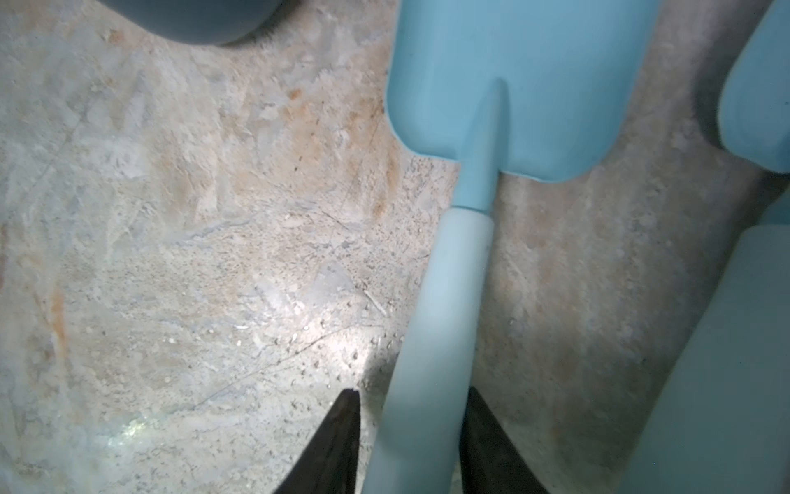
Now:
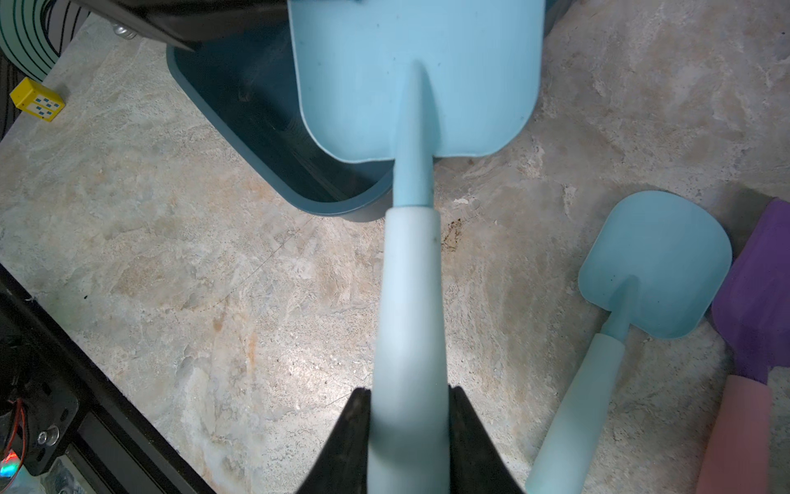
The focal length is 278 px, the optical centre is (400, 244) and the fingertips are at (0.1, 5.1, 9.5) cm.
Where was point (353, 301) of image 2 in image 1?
[224, 212]
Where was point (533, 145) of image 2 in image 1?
out of view
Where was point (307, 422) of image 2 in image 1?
[166, 436]
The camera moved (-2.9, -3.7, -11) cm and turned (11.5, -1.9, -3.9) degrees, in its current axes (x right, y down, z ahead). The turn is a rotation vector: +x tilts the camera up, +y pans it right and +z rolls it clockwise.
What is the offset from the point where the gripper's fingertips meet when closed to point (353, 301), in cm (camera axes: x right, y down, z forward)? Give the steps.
Same point in image 1: (224, 212)
Lens distortion: small
Corrected for the turn = (224, 212) rotated by (-11.5, 1.9, 3.9) degrees = (238, 257)
Shift in x = 238 − 353 = -115 px
Pixels from centre = 238 − 400 = -162 px
Depth = (focal length × move right − pixels from centre × move ahead) / shift = (278 × (-2.9) − (-162) × (-11)) / (-115) = (-806.2 − 1782) / (-115) = -2588.2 / (-115) = 22.5 cm
Right of the camera ≈ -3.8 cm
Down from the camera ≈ 4.3 cm
Offset = (right, down, depth) − fingertips = (-3.8, 4.3, 22.5) − (0.1, 5.1, 9.5) = (-3.9, -0.8, 13.0) cm
Between the fingers? no
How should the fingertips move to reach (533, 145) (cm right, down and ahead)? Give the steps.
Same point in image 1: out of view, so can't triangulate
Depth ≈ 22.1 cm
Right of the camera ≈ 10.6 cm
Down from the camera ≈ -7.4 cm
Offset = (right, down, depth) − fingertips = (10.6, -7.4, 22.1) − (0.1, 5.1, 9.5) = (10.5, -12.5, 12.6) cm
Between the fingers? no
